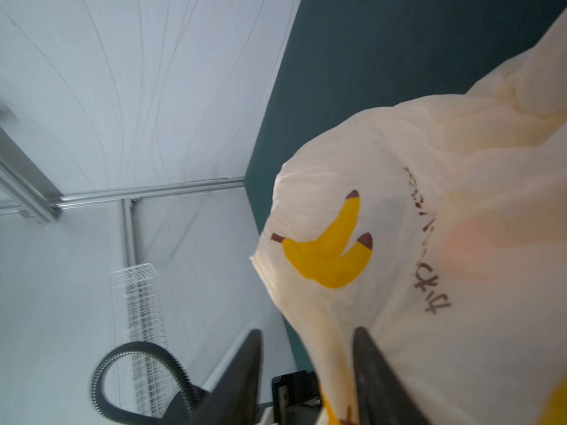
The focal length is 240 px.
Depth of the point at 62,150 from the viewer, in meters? 0.631
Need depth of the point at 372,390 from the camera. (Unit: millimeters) 66
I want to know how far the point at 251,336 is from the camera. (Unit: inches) 3.5
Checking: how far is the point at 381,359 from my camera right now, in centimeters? 7.4
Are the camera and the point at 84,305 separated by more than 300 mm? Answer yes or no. Yes.
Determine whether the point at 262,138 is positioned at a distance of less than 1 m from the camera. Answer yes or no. Yes.
